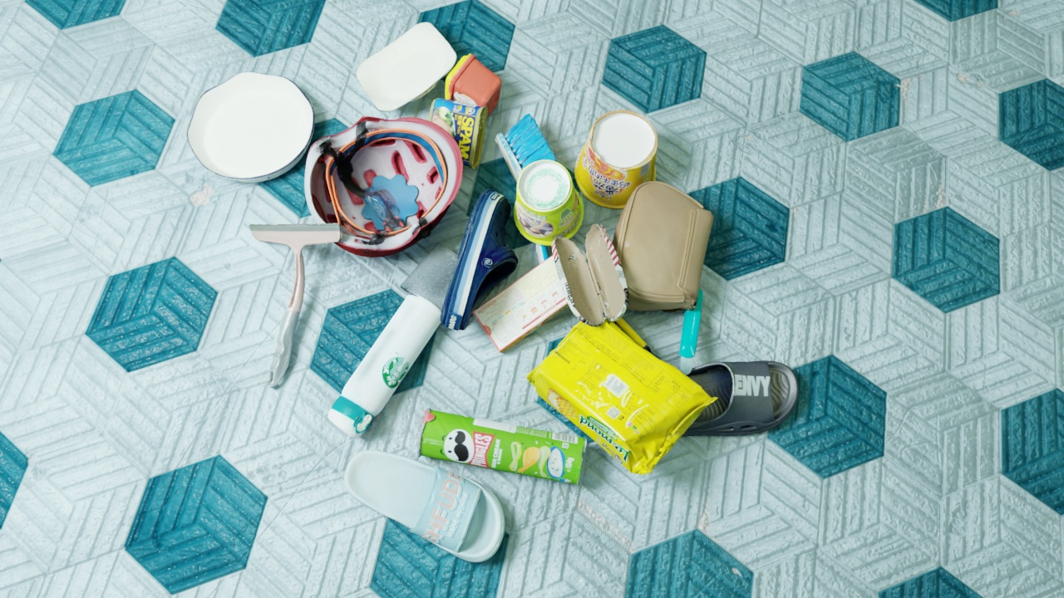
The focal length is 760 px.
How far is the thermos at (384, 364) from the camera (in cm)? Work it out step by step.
Edge pixels: (428, 301), (342, 430)
Real size parallel to the image plane ≈ 23.0 cm
Size in pixels = sqrt((428 - 342)^2 + (430 - 301)^2) = 155 px
Distance from the camera = focal length * real size / size in pixels = 760 * 23.0 / 155 = 112.8 cm
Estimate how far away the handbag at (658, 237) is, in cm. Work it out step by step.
Edge pixels: (662, 181), (662, 310)
Real size parallel to the image plane ≈ 20.2 cm
Size in pixels = 310 - 181 = 129 px
Distance from the camera = focal length * real size / size in pixels = 760 * 20.2 / 129 = 119.0 cm
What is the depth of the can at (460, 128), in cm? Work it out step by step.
Edge pixels: (483, 106), (471, 167)
Real size parallel to the image plane ≈ 10.2 cm
Size in pixels = sqrt((483 - 471)^2 + (167 - 106)^2) = 62 px
Distance from the camera = focal length * real size / size in pixels = 760 * 10.2 / 62 = 125.0 cm
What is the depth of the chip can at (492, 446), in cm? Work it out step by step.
Edge pixels: (422, 431), (583, 459)
Real size parallel to the image plane ≈ 23.3 cm
Size in pixels = sqrt((583 - 422)^2 + (459 - 431)^2) = 163 px
Distance from the camera = focal length * real size / size in pixels = 760 * 23.3 / 163 = 108.6 cm
